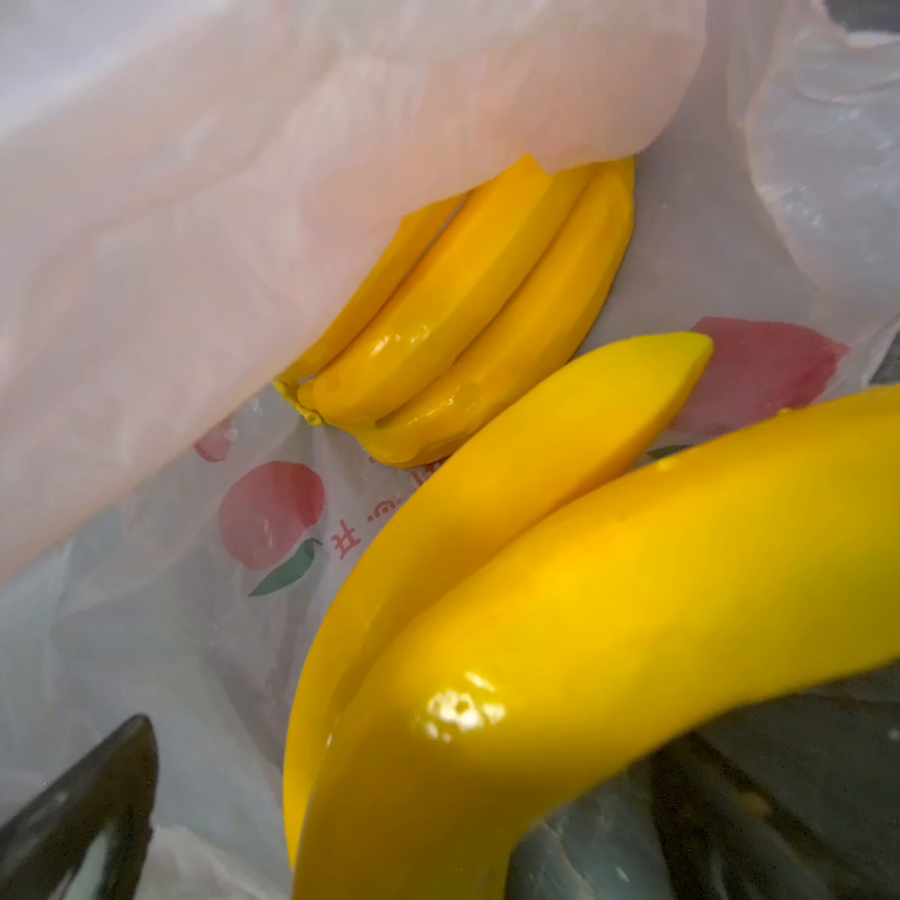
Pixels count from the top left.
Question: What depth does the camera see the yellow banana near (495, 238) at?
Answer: ~15.9 centimetres

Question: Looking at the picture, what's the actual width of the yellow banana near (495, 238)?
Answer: ~3.0 centimetres

